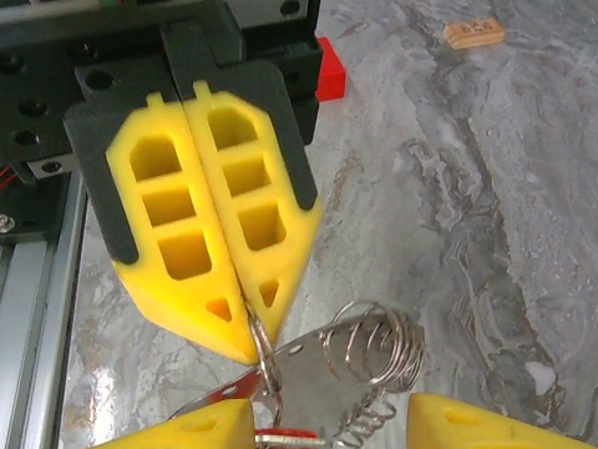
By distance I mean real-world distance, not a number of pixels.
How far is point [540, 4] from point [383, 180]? ~38.3 cm
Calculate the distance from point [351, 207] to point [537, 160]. ~17.9 cm
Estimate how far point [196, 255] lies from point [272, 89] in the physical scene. ~4.5 cm
